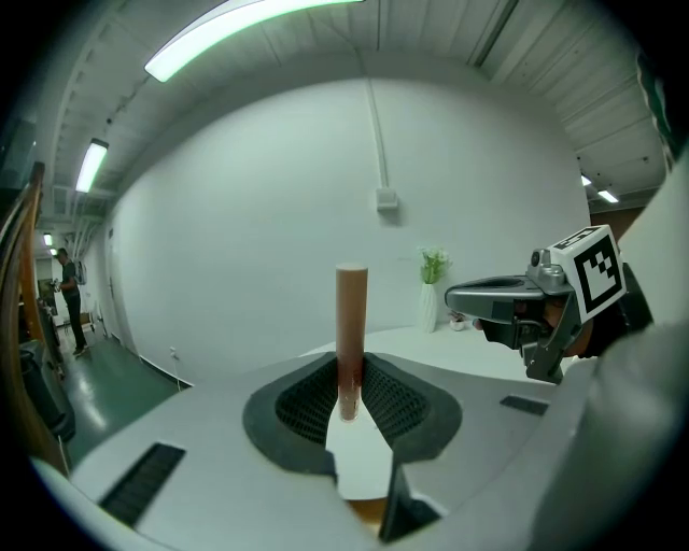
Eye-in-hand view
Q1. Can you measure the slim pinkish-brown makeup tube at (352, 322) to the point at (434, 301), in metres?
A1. About 0.641 m apart.

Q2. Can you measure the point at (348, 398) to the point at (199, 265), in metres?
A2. About 1.172 m apart.

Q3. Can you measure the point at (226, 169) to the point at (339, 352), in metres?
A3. About 1.167 m apart.

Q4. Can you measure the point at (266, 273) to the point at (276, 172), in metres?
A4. About 0.522 m apart.

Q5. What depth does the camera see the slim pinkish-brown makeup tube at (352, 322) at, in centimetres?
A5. Maybe 8.5 cm.

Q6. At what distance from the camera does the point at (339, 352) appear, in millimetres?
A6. Its depth is about 92 mm.

